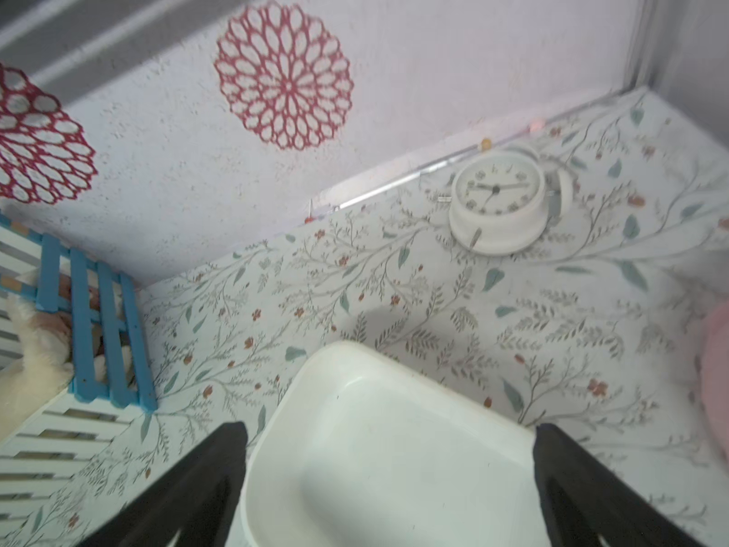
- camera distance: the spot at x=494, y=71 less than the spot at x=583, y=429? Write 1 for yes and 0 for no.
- 0
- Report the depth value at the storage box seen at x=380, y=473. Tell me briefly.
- 11.5 inches or so.
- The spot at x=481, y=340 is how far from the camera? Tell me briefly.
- Close to 12.3 inches.
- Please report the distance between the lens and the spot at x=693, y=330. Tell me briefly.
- Roughly 9.5 inches.
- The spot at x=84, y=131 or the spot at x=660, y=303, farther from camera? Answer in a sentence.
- I'd go with the spot at x=84, y=131.
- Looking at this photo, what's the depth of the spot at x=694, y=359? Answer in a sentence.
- The spot at x=694, y=359 sits about 9.1 inches away.
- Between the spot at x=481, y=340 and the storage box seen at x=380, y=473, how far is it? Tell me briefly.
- ~6.1 inches
